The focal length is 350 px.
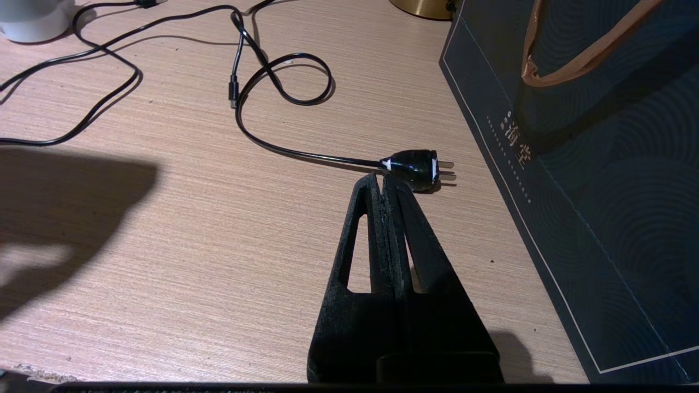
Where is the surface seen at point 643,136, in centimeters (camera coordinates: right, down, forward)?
(12.8, -2.7, 15.2)

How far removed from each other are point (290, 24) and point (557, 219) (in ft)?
1.074

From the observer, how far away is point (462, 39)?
0.985 feet

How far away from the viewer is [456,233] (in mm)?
243

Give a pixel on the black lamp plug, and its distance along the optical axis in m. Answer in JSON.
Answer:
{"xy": [417, 166], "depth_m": 0.248}

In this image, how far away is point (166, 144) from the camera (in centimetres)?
27.1

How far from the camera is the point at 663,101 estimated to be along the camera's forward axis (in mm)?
143

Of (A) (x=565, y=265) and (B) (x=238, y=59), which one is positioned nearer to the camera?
(A) (x=565, y=265)

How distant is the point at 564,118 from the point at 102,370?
0.929 feet

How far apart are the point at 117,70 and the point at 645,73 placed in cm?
38.9

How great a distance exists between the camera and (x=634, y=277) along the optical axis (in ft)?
0.531

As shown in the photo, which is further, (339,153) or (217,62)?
(217,62)

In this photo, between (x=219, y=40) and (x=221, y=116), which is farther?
(x=219, y=40)

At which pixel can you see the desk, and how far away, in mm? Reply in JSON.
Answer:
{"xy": [163, 245], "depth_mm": 222}

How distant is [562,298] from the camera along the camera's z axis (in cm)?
20.8

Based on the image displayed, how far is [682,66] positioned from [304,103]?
245mm

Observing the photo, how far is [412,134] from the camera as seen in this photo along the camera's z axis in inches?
11.66

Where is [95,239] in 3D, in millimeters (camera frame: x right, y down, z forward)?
(-163, 27, 222)

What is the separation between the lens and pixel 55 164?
10.01 inches
